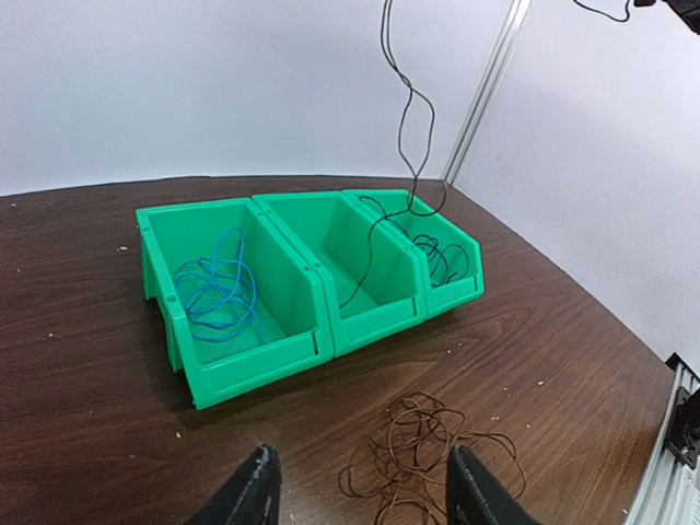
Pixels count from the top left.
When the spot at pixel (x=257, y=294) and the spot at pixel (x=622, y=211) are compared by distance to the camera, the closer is the spot at pixel (x=257, y=294).
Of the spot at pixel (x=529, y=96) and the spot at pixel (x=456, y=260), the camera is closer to the spot at pixel (x=456, y=260).
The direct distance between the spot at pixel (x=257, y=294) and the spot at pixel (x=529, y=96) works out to 30.0 inches.
